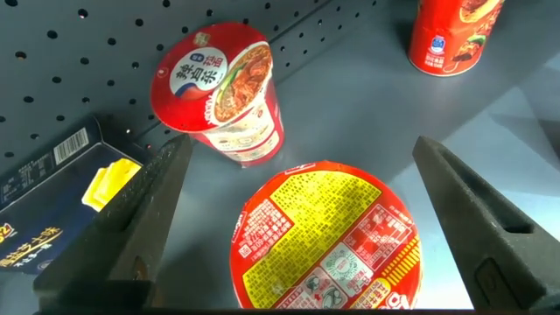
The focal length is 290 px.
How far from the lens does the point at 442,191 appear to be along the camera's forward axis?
0.101 m

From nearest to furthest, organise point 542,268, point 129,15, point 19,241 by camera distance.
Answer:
1. point 542,268
2. point 129,15
3. point 19,241

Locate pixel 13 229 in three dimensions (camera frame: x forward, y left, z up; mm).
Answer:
(241, 229, -60)

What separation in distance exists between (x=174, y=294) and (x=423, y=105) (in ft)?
0.999

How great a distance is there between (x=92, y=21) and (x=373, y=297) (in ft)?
0.817

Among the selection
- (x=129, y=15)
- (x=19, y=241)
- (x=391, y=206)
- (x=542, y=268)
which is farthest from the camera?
(x=19, y=241)

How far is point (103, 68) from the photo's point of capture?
0.227 m

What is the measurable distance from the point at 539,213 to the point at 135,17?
0.346 meters

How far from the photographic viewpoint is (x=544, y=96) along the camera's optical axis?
25.5 centimetres

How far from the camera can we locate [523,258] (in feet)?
0.224

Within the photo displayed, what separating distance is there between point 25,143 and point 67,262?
23.7 centimetres

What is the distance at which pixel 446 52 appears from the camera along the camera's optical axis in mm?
263

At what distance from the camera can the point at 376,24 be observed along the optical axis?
0.337m

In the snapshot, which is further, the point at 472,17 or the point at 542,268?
the point at 472,17

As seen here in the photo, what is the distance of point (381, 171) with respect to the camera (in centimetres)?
26.6

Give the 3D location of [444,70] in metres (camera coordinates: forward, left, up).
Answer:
(0.282, -0.164, 0.089)

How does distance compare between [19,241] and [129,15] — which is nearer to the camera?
[129,15]

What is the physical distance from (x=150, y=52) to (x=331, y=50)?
20.3cm

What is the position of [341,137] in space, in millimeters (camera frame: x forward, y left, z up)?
(290, -63, 23)

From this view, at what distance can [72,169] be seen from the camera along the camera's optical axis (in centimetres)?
23.3

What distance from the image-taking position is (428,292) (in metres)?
0.217

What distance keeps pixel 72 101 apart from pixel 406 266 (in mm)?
268
